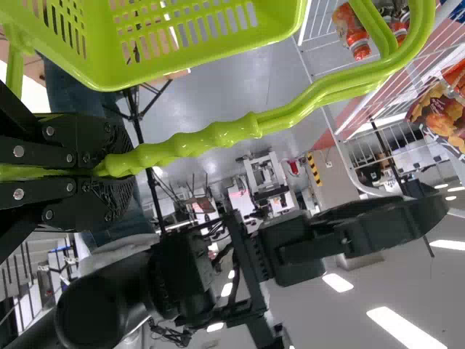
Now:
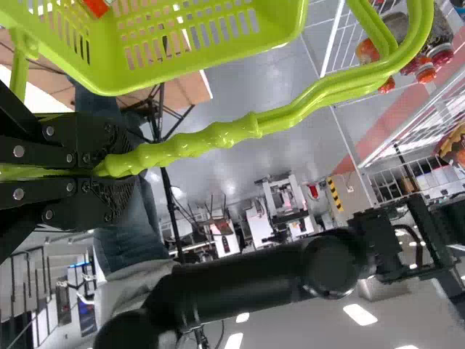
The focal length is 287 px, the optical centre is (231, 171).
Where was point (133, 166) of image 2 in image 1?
moved
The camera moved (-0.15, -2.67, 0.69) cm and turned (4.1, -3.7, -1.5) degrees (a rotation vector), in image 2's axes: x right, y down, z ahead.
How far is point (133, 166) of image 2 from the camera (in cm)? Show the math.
Match in image 1: it moved, so can't triangulate
Depth by eye ≈ 18.0 cm
